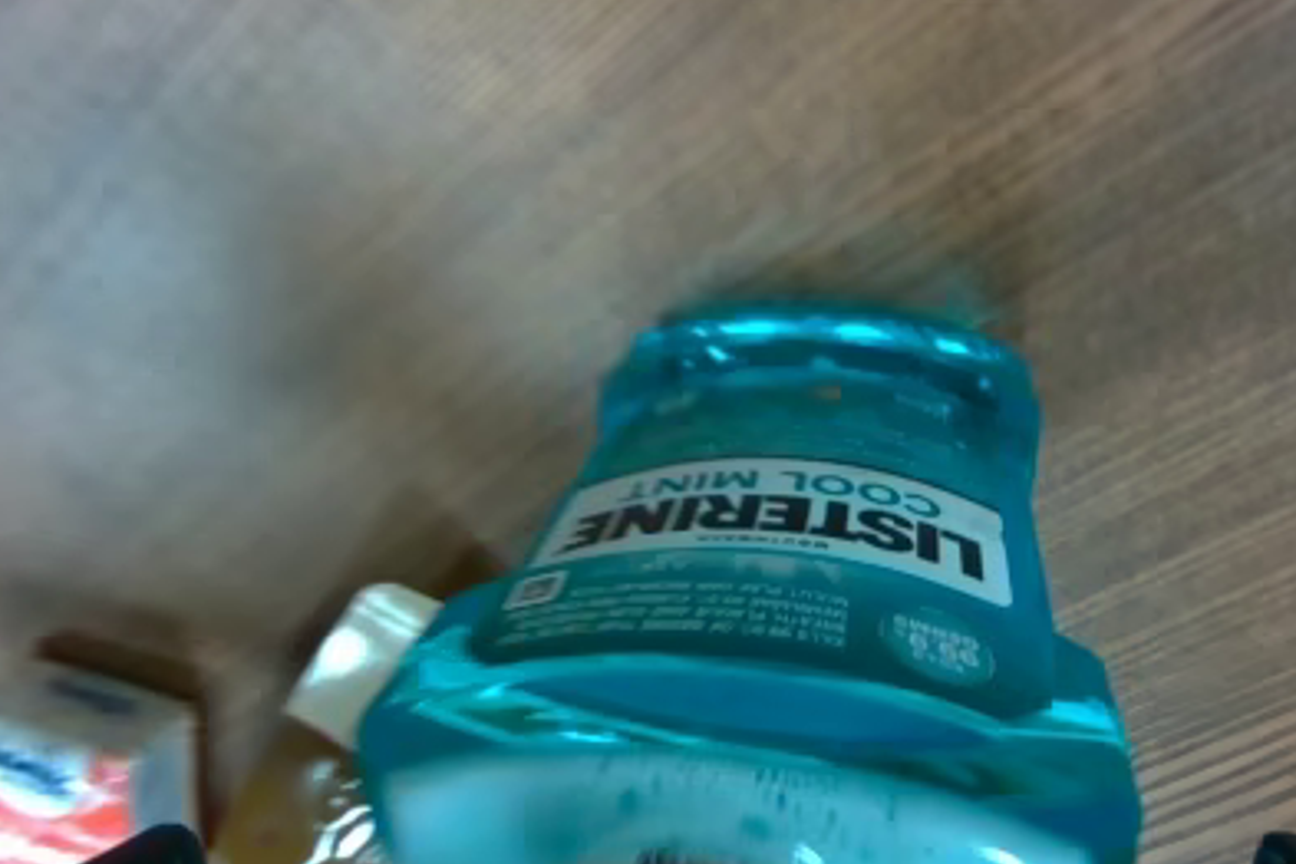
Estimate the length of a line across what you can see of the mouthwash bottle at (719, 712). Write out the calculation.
Physical span ~ 7.9 cm
Opposite edges: (376, 803), (1049, 626)
Span in pixels = sqrt((1049 - 376)**2 + (803 - 626)**2) = 696 px
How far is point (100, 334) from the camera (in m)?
0.24
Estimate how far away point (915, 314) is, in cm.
20.3
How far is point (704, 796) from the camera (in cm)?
10.3
